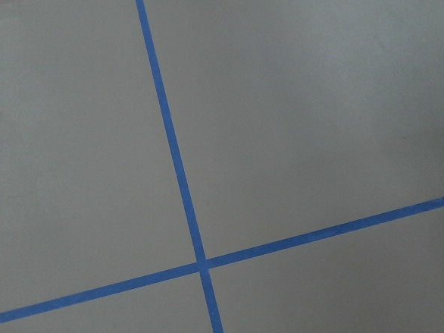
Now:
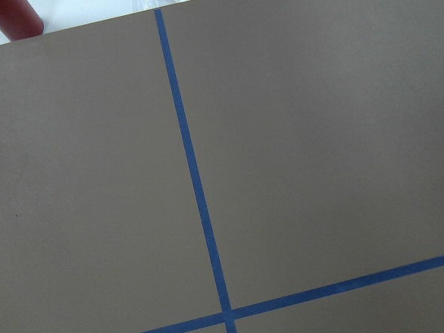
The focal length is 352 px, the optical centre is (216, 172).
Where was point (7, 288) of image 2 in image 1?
out of view
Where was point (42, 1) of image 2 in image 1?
out of view
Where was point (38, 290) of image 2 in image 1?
out of view
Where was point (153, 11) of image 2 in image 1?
out of view
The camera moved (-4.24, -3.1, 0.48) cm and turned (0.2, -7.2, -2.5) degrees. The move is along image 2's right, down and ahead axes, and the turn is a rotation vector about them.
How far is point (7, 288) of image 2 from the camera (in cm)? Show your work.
Match in image 1: out of view, so can't triangulate
Depth by eye ≈ 40.1 cm
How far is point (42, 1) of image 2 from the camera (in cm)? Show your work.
Match in image 1: out of view, so can't triangulate
Depth by eye ≈ 57.9 cm
